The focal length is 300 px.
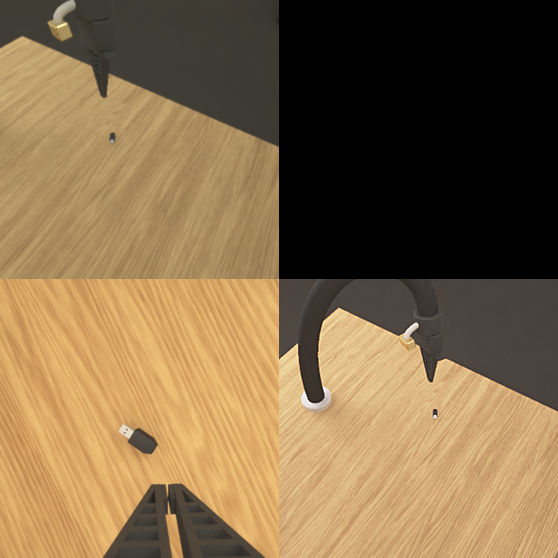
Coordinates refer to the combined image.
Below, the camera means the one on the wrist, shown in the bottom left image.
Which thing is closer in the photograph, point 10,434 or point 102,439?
point 102,439

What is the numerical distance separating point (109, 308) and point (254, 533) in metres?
0.227

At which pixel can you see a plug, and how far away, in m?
[138, 439], 0.256 m

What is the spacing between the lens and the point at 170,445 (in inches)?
10.30

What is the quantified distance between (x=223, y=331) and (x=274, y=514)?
0.506 ft

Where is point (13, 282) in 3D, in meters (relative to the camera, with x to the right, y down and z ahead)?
(-0.116, -0.126, 0.283)

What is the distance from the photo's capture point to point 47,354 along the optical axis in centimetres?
28.3

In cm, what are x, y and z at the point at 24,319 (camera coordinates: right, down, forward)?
(-10.7, -9.2, 28.5)

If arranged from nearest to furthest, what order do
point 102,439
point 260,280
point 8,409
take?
point 260,280 < point 102,439 < point 8,409

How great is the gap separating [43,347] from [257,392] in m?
0.193

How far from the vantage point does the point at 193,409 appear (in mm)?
253

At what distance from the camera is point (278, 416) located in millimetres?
236

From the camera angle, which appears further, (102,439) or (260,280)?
(102,439)

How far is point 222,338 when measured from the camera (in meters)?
0.241

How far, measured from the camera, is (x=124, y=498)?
0.914 ft

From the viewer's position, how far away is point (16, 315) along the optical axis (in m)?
0.286

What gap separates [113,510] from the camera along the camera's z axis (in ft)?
0.928

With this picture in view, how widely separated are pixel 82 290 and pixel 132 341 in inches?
2.52
